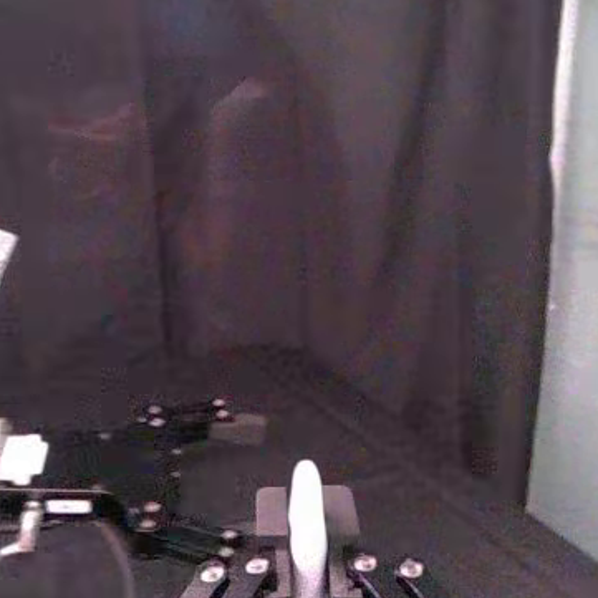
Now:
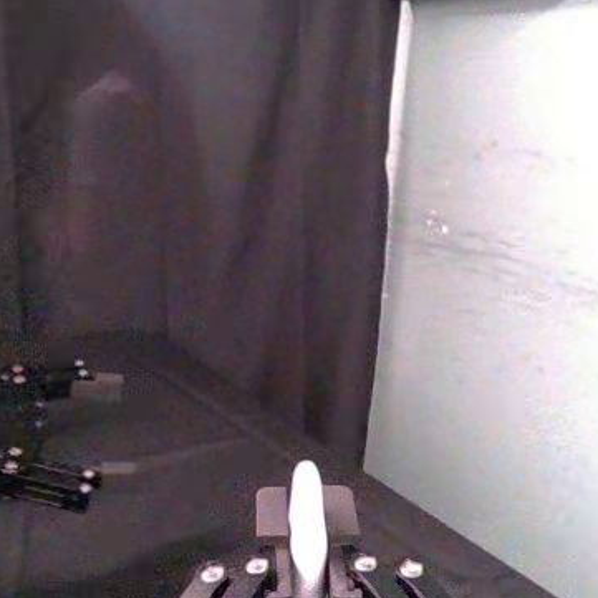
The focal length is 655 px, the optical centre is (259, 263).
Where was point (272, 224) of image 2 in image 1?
[421, 230]
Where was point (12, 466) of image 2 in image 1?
[147, 524]
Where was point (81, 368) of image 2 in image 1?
[221, 408]
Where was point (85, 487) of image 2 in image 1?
[225, 549]
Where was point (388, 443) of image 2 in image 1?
[557, 469]
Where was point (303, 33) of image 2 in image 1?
[452, 21]
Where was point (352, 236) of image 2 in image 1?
[512, 240]
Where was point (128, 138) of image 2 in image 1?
[266, 146]
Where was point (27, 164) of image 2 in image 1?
[166, 179]
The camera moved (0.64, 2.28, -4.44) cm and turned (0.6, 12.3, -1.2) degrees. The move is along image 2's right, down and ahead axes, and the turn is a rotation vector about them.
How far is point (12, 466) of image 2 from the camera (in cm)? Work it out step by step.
Same point in image 1: (147, 524)
Lens distortion: small
With the camera's turn undone = (147, 524) rotated by (-0.6, -12.3, 1.2) degrees = (-13, 545)
Shift in y = 545 - 466 = 79 px
Pixels from centre = 545 - 263 = 282 px
Depth = (focal length * move down - pixels from centre * move ahead) / shift = (655 * 2.28 - 282 * (-4.44)) / 79 = (1493.4 - (-1252.08)) / 79 = 2745.48 / 79 = 34.8 cm
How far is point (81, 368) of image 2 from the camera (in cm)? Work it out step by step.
Same point in image 1: (221, 408)
Lens distortion: small
With the camera's turn undone = (221, 408) rotated by (-0.6, -12.3, 1.2) degrees = (72, 418)
Shift in y = 418 - 368 = 50 px
Pixels from centre = 418 - 263 = 155 px
Depth = (focal length * move down - pixels from centre * move ahead) / shift = (655 * 2.28 - 155 * (-4.44)) / 50 = (1493.4 - (-688.2)) / 50 = 2181.6 / 50 = 43.6 cm
